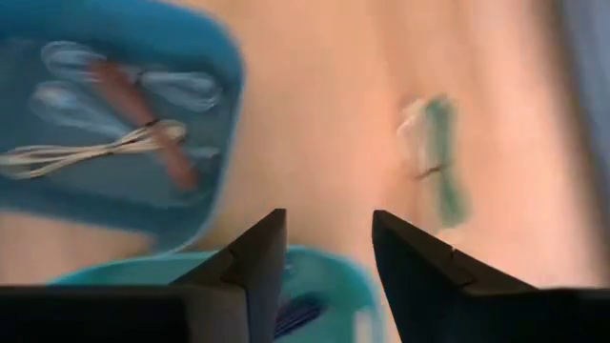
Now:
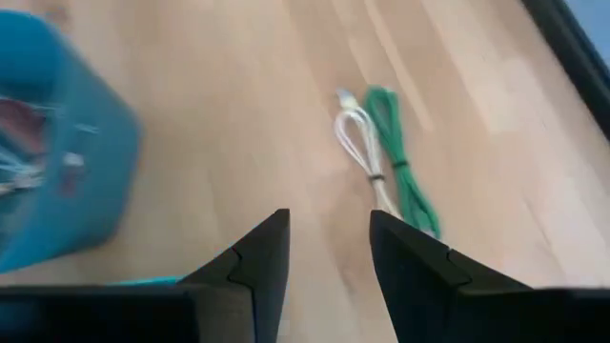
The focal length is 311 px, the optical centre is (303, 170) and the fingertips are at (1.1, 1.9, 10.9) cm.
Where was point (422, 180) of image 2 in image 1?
[463, 178]
